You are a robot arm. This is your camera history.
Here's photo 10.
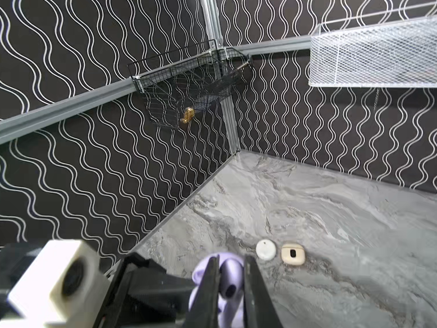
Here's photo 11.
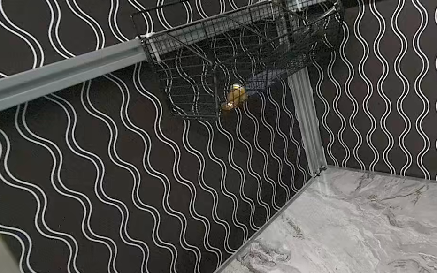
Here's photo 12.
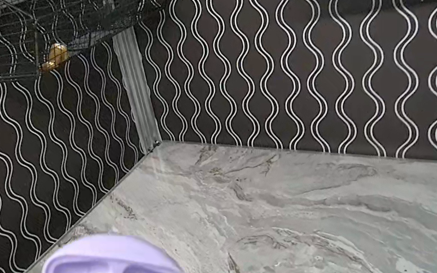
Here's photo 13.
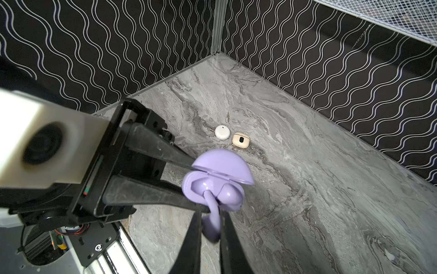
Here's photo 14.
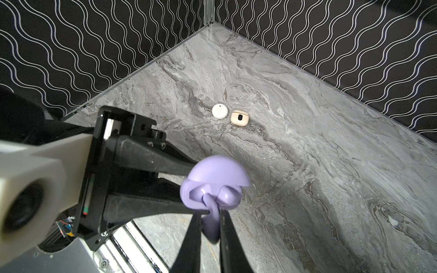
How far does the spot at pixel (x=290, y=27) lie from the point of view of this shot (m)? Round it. Roughly 0.57 metres.
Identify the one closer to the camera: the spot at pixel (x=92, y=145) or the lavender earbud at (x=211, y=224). It's the lavender earbud at (x=211, y=224).
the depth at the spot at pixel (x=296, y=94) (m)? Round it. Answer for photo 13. The spot at pixel (x=296, y=94) sits about 0.67 metres away.
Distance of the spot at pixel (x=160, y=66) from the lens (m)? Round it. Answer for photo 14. 0.57 metres from the camera.
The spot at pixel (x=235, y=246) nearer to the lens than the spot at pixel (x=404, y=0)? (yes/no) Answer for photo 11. No
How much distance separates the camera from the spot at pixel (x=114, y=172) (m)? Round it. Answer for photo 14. Roughly 0.12 metres from the viewpoint.
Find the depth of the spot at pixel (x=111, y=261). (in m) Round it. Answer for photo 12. I'd say 0.12 metres.
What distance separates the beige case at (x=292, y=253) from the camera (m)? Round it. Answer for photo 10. Approximately 0.45 metres.
